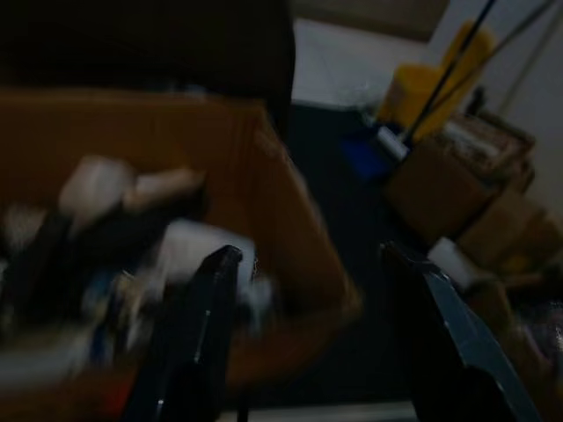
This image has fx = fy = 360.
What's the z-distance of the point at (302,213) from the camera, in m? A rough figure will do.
I'd say 0.37 meters.

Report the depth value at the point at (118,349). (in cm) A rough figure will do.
Maybe 30 centimeters.

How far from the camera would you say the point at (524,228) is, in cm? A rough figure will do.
It's 88 centimeters away.

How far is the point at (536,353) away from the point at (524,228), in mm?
Approximately 385 millimeters.

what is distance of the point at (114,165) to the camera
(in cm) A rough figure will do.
About 42 centimeters from the camera.

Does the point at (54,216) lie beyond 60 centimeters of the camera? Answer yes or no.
No

